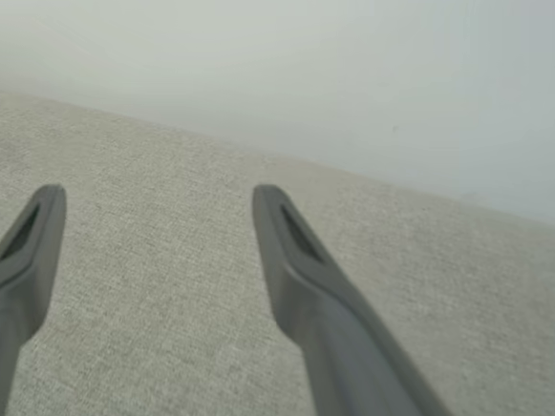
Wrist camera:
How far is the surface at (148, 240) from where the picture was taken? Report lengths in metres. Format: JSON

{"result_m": 0.254}

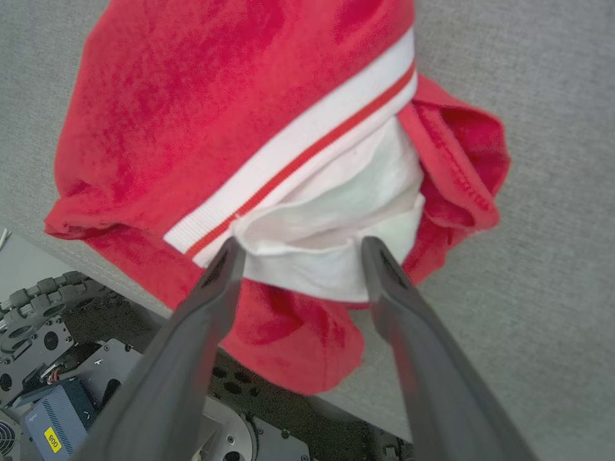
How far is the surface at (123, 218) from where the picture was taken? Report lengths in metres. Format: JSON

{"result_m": 0.128}

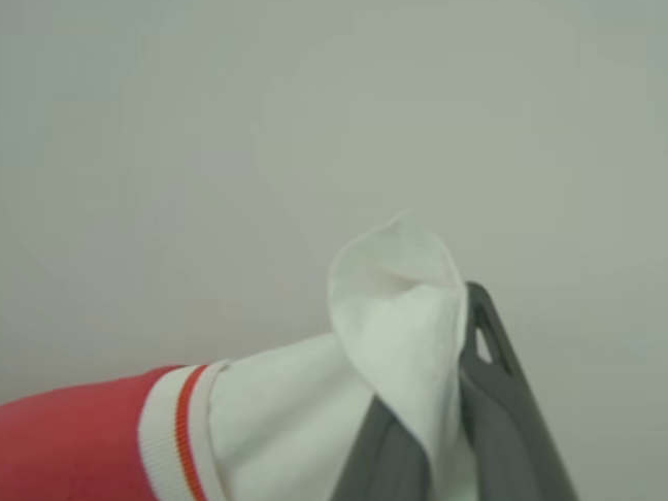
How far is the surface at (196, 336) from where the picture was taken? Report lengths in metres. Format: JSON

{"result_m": 0.317}

